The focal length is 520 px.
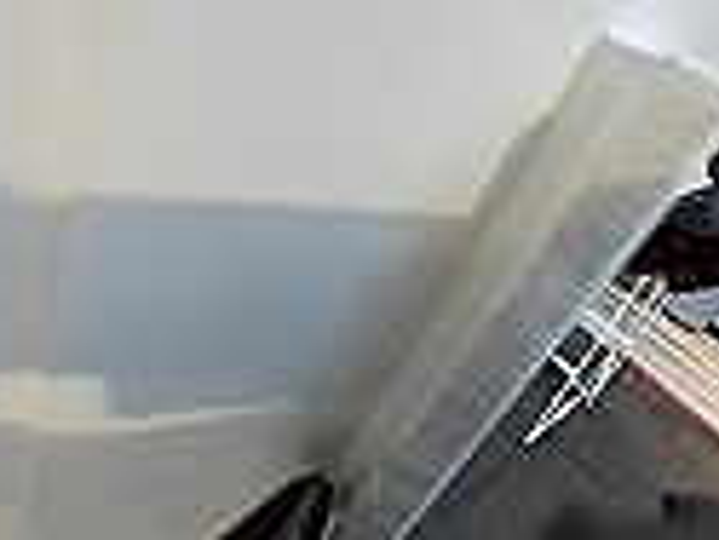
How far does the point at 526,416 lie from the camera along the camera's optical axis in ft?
6.179

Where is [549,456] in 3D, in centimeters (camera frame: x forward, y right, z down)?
(174.3, 66.2, 65.3)

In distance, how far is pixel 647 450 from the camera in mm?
1988

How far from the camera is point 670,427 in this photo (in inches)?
86.63

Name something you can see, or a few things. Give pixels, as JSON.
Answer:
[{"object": "small white rack", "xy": [589, 376]}, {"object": "long pale bar", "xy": [537, 290]}]

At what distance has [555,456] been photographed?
1.753 metres

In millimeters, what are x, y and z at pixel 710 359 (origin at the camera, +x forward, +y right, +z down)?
(3052, 2186, 555)

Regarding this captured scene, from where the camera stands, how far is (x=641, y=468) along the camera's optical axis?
187.8cm

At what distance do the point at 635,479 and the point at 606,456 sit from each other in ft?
0.402

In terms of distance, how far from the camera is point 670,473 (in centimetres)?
191.9

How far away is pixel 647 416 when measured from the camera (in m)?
2.217

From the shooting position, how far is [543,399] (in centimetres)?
202.3
